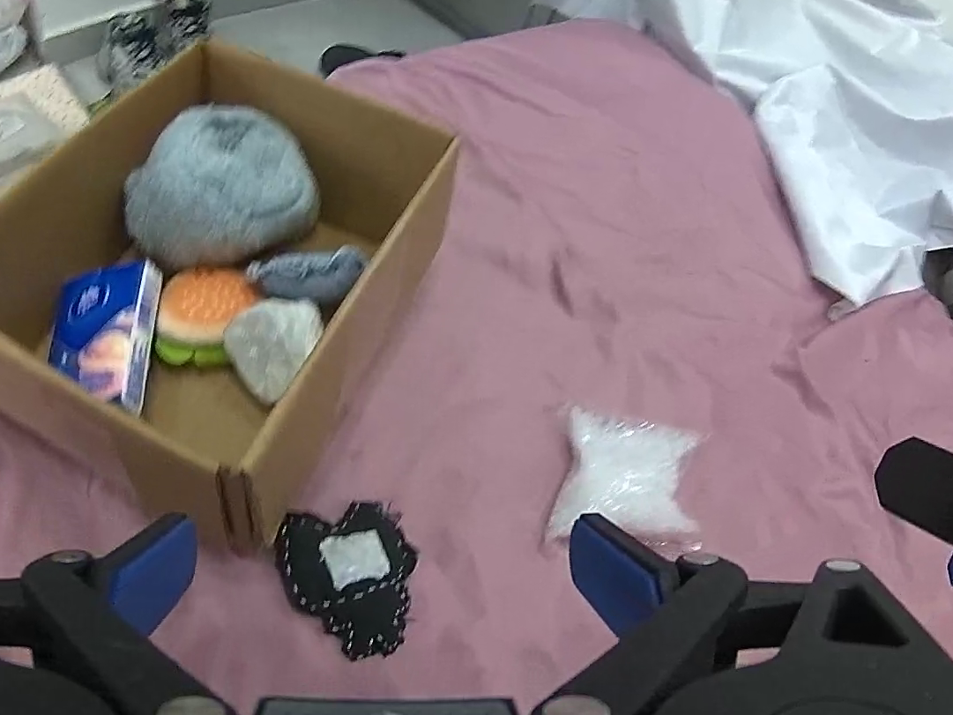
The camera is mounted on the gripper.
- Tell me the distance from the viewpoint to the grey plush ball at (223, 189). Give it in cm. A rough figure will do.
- 28 cm.
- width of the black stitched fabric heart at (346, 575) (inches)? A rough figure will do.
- 2 in.
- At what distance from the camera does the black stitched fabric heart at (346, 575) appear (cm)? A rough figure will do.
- 26 cm.
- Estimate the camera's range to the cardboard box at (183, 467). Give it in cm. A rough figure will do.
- 19 cm.
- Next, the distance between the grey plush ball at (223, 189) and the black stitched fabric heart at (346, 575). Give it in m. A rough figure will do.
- 0.18 m.
